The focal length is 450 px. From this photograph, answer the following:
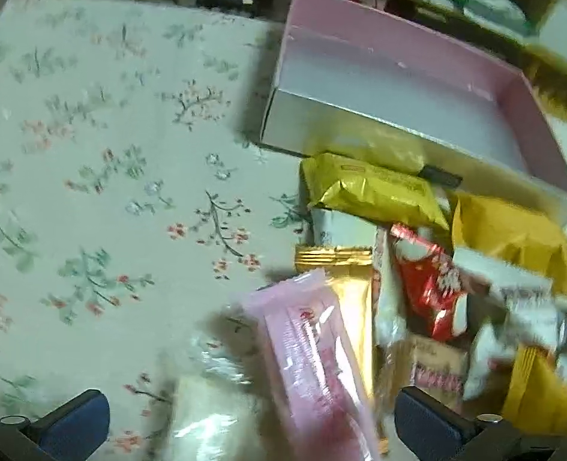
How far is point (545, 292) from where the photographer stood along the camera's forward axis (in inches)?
8.66

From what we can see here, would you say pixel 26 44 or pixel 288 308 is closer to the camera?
pixel 288 308

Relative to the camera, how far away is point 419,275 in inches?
8.96

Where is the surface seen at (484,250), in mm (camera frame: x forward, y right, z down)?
(251, 121, 9)

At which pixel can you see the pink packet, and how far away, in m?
(314, 375), 0.172 m

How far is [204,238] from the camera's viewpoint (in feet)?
0.800

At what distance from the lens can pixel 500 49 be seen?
1053 millimetres

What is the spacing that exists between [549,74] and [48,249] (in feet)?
4.847

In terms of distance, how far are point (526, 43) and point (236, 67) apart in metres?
1.003

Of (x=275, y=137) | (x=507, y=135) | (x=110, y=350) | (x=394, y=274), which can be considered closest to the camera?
(x=110, y=350)

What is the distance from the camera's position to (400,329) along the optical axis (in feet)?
0.712

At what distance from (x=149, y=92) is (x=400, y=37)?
25.1cm

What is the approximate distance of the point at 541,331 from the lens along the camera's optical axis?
0.667 ft

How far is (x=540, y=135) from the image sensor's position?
360mm

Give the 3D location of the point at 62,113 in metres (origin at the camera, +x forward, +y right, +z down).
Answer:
(0.276, -0.150, -0.085)

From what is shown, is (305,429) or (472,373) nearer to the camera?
(305,429)

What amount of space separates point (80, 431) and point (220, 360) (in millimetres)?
100

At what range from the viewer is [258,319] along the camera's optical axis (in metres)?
0.185
